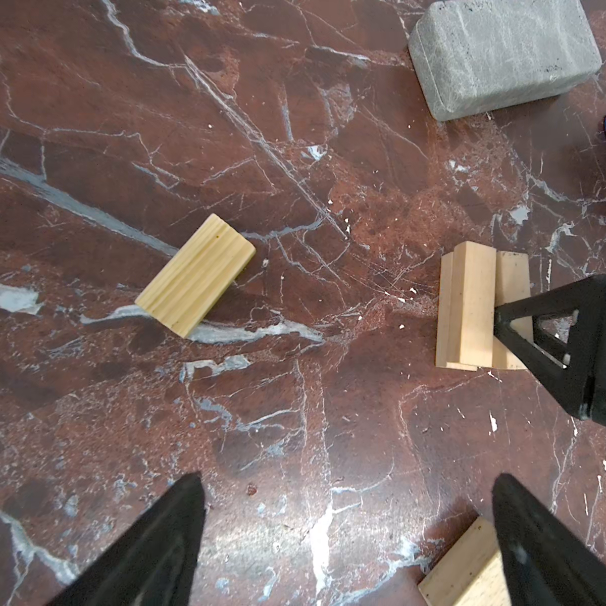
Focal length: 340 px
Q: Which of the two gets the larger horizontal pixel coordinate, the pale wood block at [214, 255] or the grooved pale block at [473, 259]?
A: the grooved pale block
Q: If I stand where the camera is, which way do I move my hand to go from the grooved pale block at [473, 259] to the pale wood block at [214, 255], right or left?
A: left
